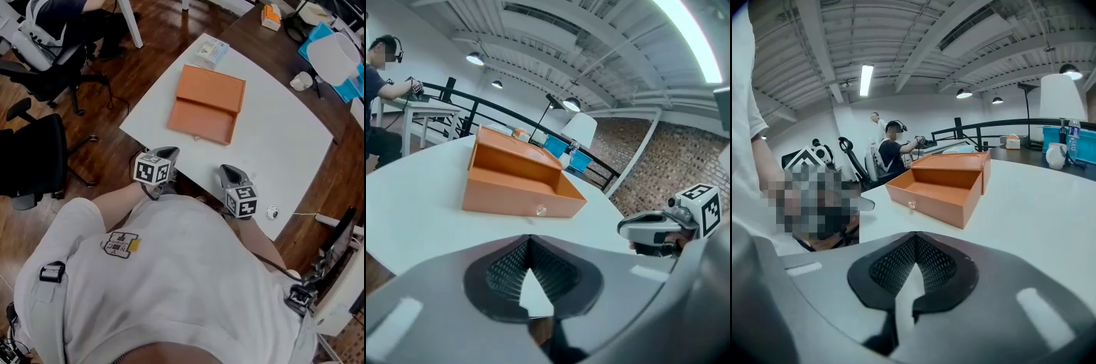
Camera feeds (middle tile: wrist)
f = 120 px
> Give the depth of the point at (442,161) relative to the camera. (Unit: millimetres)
179 millimeters.
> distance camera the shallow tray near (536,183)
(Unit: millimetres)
313 millimeters.
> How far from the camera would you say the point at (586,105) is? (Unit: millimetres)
4522 millimeters.
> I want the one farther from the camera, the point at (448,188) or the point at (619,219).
The point at (619,219).
